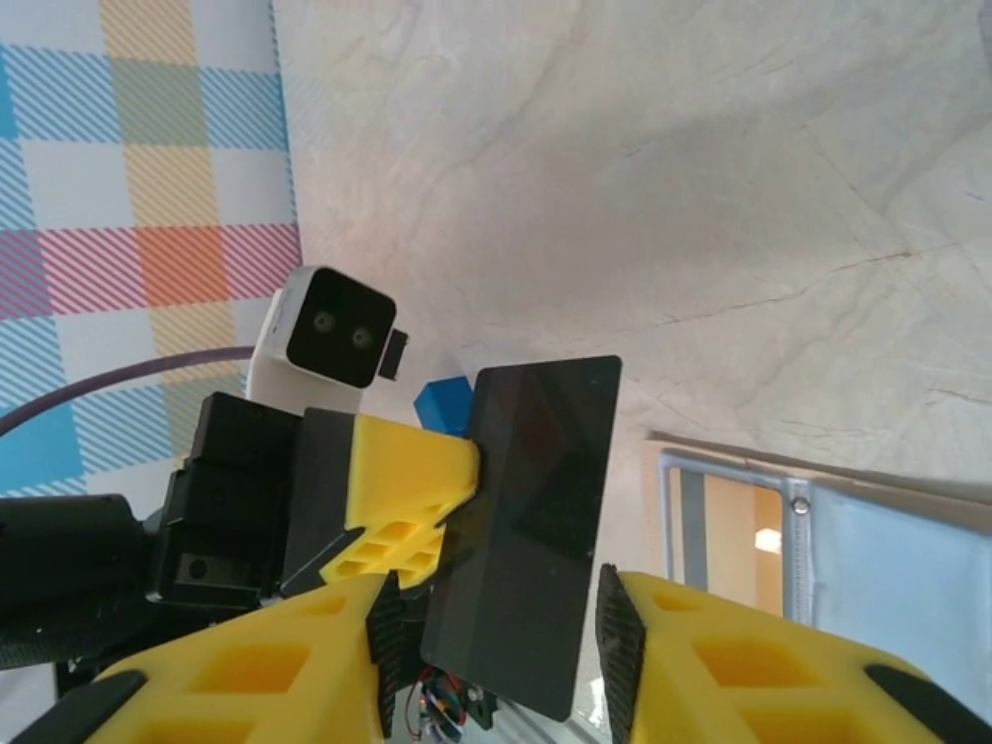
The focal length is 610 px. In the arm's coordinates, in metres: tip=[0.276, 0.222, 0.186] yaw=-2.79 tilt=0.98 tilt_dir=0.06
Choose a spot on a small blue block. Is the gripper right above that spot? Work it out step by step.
Small blue block: pixel (442, 403)
Going straight down, the gripper lands at: (956, 411)
Gap right in the picture: about -0.283 m
Gap up in the picture: about -0.053 m
Picture right, in the arm's axes = (cos(yaw), sin(yaw)) = (cos(-2.79), sin(-2.79)) = (-0.939, -0.344)
Picture up, in the arm's axes = (-sin(yaw), cos(yaw)) = (0.344, -0.939)
Move = gap right * picture right + gap up * picture up = -0.283 * (-0.939, -0.344) + (-0.053) * (0.344, -0.939) = (0.248, 0.147) m
New position = tip + move = (0.276, 0.222) + (0.248, 0.147) = (0.524, 0.369) m
Length of the move = sqrt(0.248^2 + 0.147^2) = 0.288 m
Lined up (within 0.02 m)? 0.288 >= 0.02, so no
